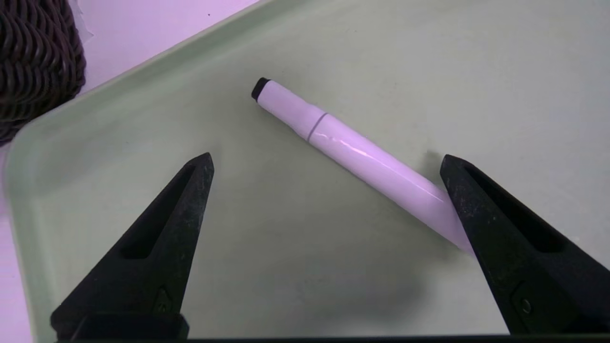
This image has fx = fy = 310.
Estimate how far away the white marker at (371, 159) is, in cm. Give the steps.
Actual span: about 1.6 cm
Edges: (359, 178), (380, 148)
Span in the image = sqrt((380 - 359)^2 + (178 - 148)^2) = 37 px
Depth = focal length * actual span / span in the image = 310 * 1.6 / 37 = 13.4 cm
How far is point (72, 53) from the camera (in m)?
0.181
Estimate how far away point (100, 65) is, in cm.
19.0
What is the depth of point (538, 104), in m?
0.126
